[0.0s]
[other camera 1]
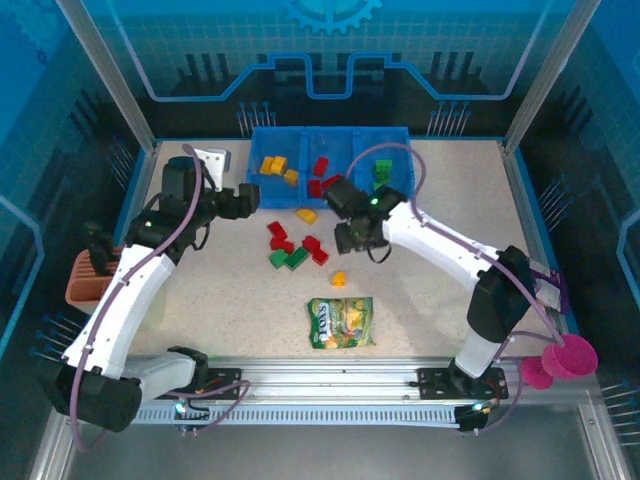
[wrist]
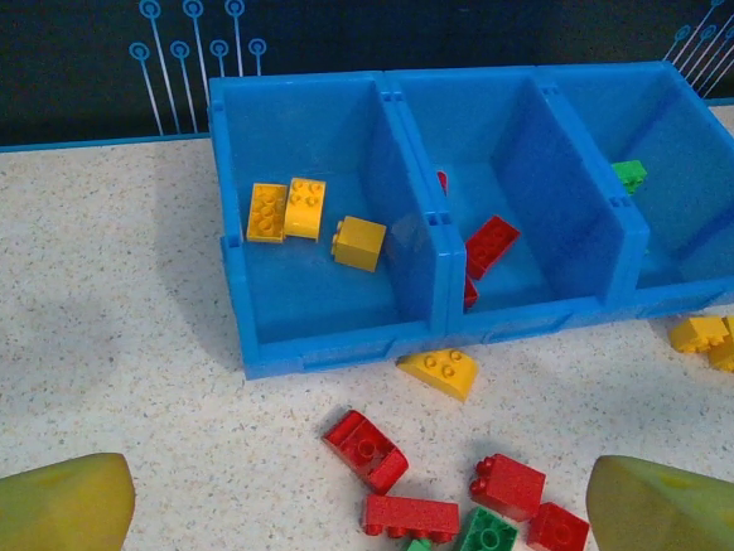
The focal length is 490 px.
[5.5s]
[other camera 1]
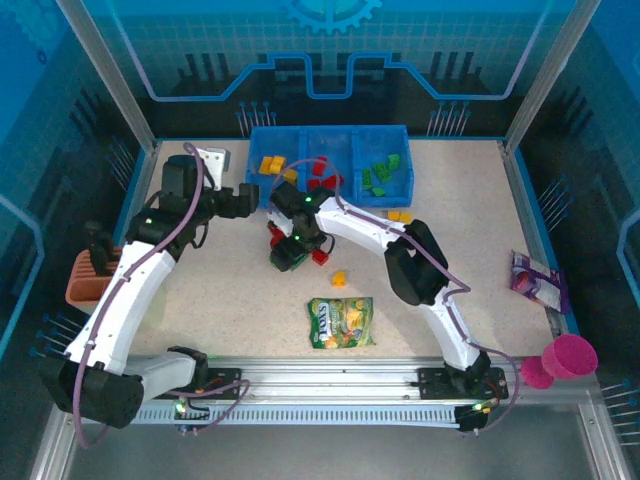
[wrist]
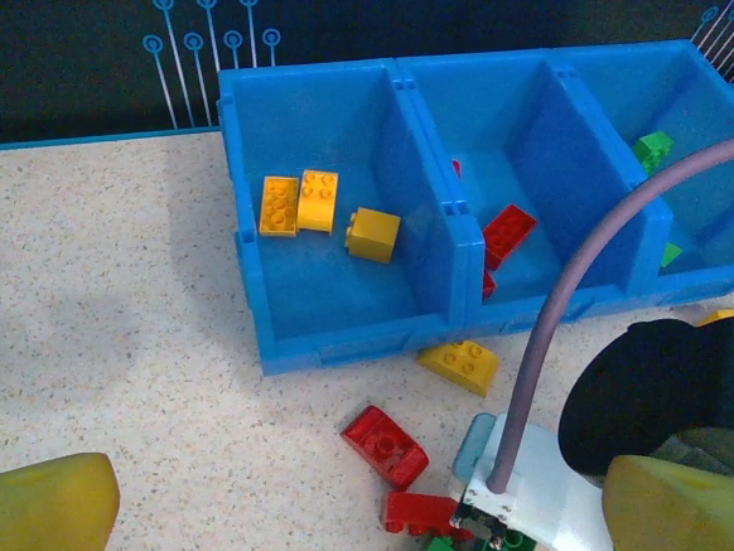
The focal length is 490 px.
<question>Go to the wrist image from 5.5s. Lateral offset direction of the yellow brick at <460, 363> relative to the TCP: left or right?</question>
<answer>right</answer>
